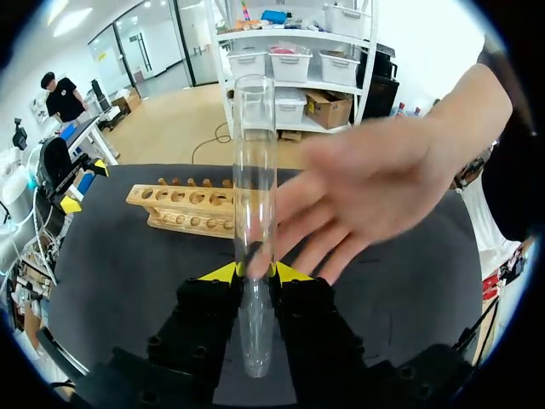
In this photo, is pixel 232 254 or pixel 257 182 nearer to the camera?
pixel 257 182

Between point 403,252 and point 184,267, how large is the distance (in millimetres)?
374

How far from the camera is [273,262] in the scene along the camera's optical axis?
0.320 feet

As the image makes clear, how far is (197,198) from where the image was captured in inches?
9.05

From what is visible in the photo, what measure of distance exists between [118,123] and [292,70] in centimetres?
336.0

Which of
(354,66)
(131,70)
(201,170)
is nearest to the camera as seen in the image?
(201,170)

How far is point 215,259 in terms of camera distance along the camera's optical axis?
0.855 feet

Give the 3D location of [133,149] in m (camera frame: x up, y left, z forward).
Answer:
(0.635, 1.666, 1.852)

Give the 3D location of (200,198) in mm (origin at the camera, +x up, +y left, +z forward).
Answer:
(0, 80, 230)

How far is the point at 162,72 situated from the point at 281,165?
3.974 meters

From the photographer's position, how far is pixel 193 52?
7.557 feet

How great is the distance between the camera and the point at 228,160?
5.027 feet

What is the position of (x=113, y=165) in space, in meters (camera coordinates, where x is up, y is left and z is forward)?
(0.104, 0.470, 0.424)

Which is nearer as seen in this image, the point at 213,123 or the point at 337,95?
the point at 337,95

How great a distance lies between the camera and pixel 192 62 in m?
2.483

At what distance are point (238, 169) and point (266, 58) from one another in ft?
4.495

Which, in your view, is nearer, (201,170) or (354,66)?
(201,170)

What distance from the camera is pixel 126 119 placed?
8.159 ft

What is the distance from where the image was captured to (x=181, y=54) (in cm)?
225.8

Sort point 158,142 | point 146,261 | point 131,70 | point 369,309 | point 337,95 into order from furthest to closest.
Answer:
point 131,70 → point 158,142 → point 337,95 → point 146,261 → point 369,309

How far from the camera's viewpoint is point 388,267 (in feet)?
0.739

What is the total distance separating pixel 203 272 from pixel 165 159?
1739 mm

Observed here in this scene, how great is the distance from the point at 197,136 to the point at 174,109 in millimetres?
1091
